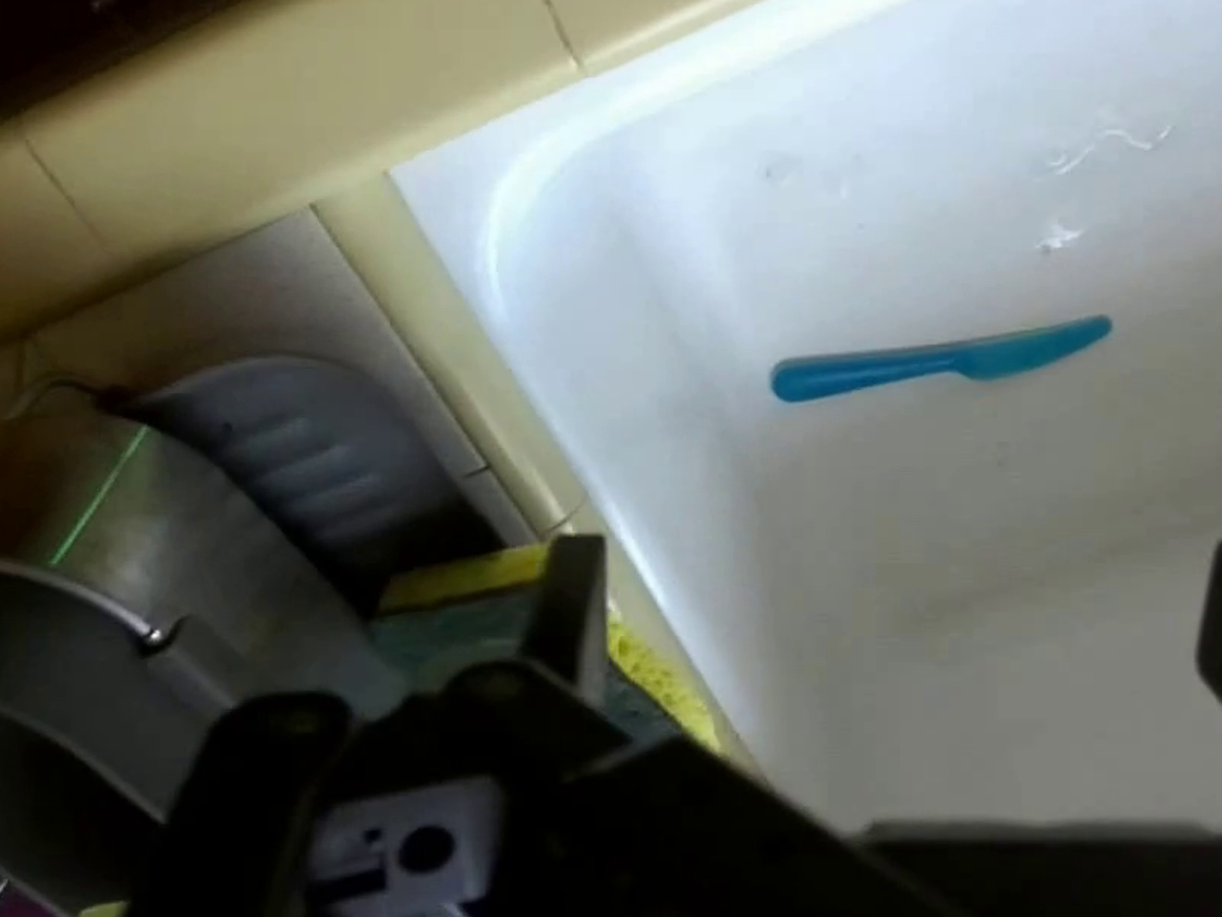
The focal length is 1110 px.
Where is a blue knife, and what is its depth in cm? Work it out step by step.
Position in the image: (940, 362)
Edges: (770, 386), (1102, 339)
Apparent size = √((1102 − 770)² + (386 − 339)²) = 335 px
Physical size ≈ 16.9 cm
Depth = focal length × physical size ÷ apparent size = 1110 × 16.9 ÷ 335 = 56.0 cm
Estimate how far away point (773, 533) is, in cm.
63.0
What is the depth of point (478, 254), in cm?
37.7
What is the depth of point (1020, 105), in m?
0.497
